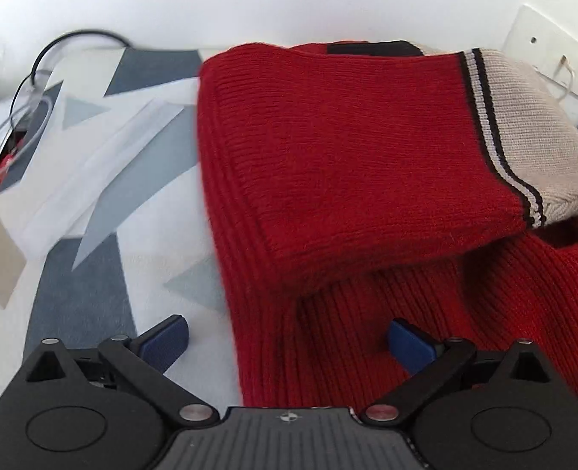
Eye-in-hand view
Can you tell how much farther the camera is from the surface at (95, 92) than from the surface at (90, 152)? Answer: My estimate is 4.1 cm.
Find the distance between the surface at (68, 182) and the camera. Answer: 20.7 cm, roughly.
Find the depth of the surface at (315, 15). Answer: 29.9 cm.
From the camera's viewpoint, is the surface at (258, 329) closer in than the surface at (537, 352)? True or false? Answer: False.
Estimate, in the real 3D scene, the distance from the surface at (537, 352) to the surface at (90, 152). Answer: Roughly 30.5 cm in a straight line.
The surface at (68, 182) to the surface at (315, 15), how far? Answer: Approximately 30.5 cm.
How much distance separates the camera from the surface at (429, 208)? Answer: Depth: 15.7 cm.
